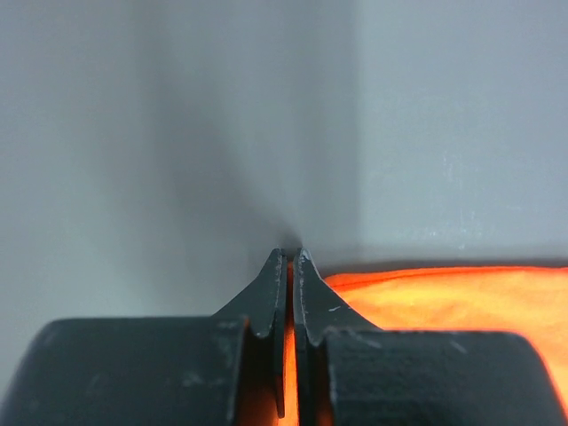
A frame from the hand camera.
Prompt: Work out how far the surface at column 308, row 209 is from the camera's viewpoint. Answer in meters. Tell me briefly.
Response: Roughly 0.142 m from the viewpoint.

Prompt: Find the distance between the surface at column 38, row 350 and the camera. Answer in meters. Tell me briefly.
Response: Maybe 0.033 m.

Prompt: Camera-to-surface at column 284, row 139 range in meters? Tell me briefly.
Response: Around 0.133 m.

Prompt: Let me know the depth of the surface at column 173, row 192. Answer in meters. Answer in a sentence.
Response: I'd say 0.139 m.

